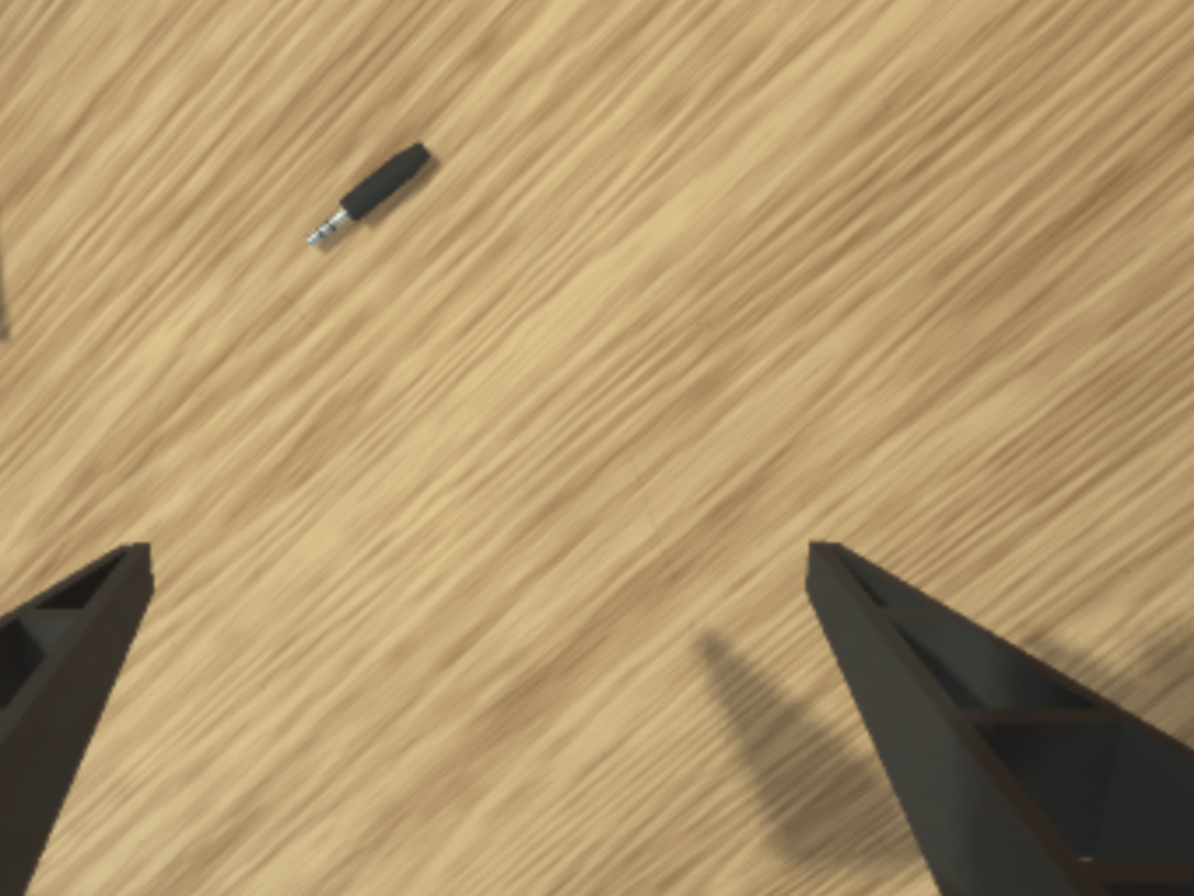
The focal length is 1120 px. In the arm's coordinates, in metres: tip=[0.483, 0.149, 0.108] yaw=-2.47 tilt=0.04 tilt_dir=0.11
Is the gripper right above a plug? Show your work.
Plug: pixel (372, 190)
Going straight down, the gripper lands at: (495, 270)
Error right in the image ≈ -0.030 m
Error up in the image ≈ 0.023 m
Image right, in the arm's axes = (cos(yaw), sin(yaw)) = (cos(-2.47), sin(-2.47)) = (-0.783, -0.622)
Image up, in the arm's axes = (-sin(yaw), cos(yaw)) = (0.622, -0.783)
Move = error right × image right + error up × image up = -0.030 × (-0.783, -0.622) + 0.023 × (0.622, -0.783) = (0.038, 0.001) m
Target = tip + move = (0.483, 0.149) + (0.038, 0.001) = (0.521, 0.150) m
Distance to move = √(0.038² + 0.001²) = 0.038 m
Lined up (within 0.02 m)? 0.038 ≥ 0.02, so no
